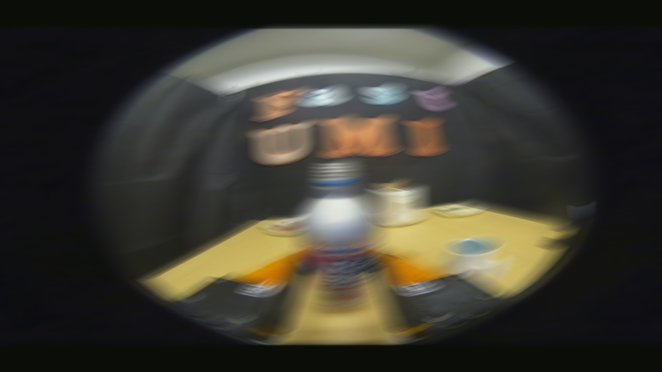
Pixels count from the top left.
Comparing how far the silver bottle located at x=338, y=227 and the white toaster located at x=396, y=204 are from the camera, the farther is the white toaster.
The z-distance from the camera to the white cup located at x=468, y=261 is 0.178 m.
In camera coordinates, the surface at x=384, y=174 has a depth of 0.917 m.
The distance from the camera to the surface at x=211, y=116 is 0.800 m.
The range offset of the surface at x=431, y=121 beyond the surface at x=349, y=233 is 0.746 m.
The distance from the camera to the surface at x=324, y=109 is 0.890 m.
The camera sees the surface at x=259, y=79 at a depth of 0.921 m.
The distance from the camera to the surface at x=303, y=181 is 0.958 m.
